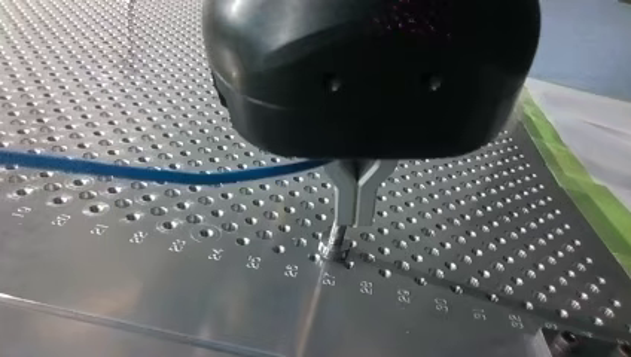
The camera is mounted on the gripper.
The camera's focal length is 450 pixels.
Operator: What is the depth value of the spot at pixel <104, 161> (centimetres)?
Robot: 28 cm
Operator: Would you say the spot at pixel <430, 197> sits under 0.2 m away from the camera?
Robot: no
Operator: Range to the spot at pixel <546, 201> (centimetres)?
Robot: 37 cm
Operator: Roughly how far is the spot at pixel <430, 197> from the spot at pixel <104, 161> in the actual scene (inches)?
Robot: 9 in
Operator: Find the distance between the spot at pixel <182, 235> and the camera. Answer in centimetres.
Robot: 24 cm
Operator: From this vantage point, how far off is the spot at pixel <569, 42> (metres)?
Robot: 0.94 m
